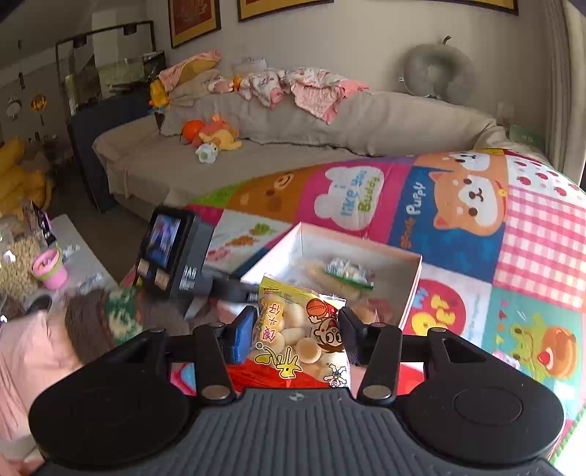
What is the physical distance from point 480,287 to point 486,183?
7.41 inches

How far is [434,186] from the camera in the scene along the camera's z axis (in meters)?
0.44

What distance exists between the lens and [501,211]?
14.32 inches

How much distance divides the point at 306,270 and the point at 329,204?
0.17m

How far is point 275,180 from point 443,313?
1.480 feet

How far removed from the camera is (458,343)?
0.07m

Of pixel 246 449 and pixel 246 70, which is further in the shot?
pixel 246 70

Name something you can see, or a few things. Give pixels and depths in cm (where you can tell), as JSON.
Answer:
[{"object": "pink cup", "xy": [49, 267]}, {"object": "box", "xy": [366, 252], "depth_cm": 39.0}, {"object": "beige sofa", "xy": [293, 121], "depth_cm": 124.9}]

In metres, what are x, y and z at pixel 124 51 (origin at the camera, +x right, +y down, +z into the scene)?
(-2.010, -2.299, 2.107)

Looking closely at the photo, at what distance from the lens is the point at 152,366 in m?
0.06

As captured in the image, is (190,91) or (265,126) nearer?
(265,126)

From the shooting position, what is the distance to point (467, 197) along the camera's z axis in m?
0.40

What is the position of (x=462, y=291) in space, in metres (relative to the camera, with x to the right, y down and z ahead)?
(0.259, 0.069, 0.369)

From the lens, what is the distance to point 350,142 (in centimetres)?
113.0

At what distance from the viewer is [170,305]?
238mm

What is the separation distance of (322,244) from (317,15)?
1.39m

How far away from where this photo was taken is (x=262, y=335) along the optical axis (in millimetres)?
122

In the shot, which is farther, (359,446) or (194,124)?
(194,124)
